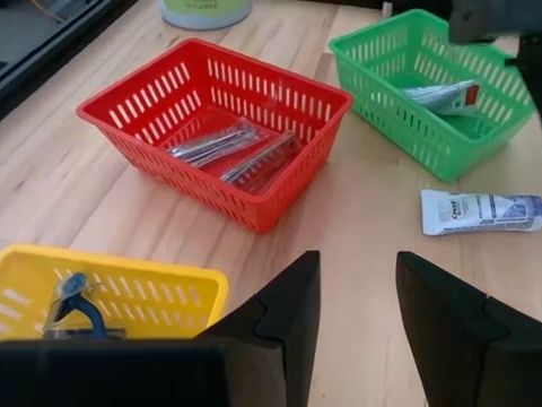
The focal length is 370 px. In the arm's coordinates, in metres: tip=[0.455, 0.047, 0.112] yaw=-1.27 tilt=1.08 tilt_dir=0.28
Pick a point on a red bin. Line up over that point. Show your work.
Red bin: pixel (202, 80)
Spot straight below the gripper: (340, 386)
Error right in the image ≈ -0.114 m
Error up in the image ≈ 0.225 m
Image right, in the arm's axes = (cos(yaw), sin(yaw)) = (cos(-1.27), sin(-1.27)) = (0.296, -0.955)
Image up, in the arm's axes = (-sin(yaw), cos(yaw)) = (0.955, 0.296)
Move = error right * image right + error up * image up = -0.114 * (0.296, -0.955) + 0.225 * (0.955, 0.296) = (0.181, 0.175) m
Target = tip + move = (0.455, 0.047) + (0.181, 0.175) = (0.636, 0.222) m
Distance to move = sqrt(0.181^2 + 0.175^2) = 0.252 m
Lined up before the move (within 0.02 m)? 0.252 >= 0.02, so no
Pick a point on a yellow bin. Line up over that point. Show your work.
Yellow bin: pixel (159, 300)
Spot straight below the gripper: (340, 386)
Error right in the image ≈ -0.093 m
Error up in the image ≈ 0.030 m
Image right, in the arm's axes = (cos(yaw), sin(yaw)) = (cos(-1.27), sin(-1.27)) = (0.296, -0.955)
Image up, in the arm's axes = (-sin(yaw), cos(yaw)) = (0.955, 0.296)
Move = error right * image right + error up * image up = -0.093 * (0.296, -0.955) + 0.030 * (0.955, 0.296) = (0.001, 0.098) m
Target = tip + move = (0.455, 0.047) + (0.001, 0.098) = (0.456, 0.145) m
Distance to move = sqrt(0.001^2 + 0.098^2) = 0.098 m
Lined up before the move (within 0.02 m)? 0.098 >= 0.02, so no
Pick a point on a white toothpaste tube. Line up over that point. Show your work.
White toothpaste tube: pixel (457, 213)
Spot straight below the gripper: (340, 386)
Error right in the image ≈ 0.084 m
Error up in the image ≈ 0.109 m
Image right, in the arm's axes = (cos(yaw), sin(yaw)) = (cos(-1.27), sin(-1.27)) = (0.296, -0.955)
Image up, in the arm's axes = (-sin(yaw), cos(yaw)) = (0.955, 0.296)
Move = error right * image right + error up * image up = 0.084 * (0.296, -0.955) + 0.109 * (0.955, 0.296) = (0.129, -0.048) m
Target = tip + move = (0.455, 0.047) + (0.129, -0.048) = (0.584, -0.001) m
Distance to move = sqrt(0.129^2 + (-0.048)^2) = 0.138 m
Lined up before the move (within 0.02 m)? 0.138 >= 0.02, so no
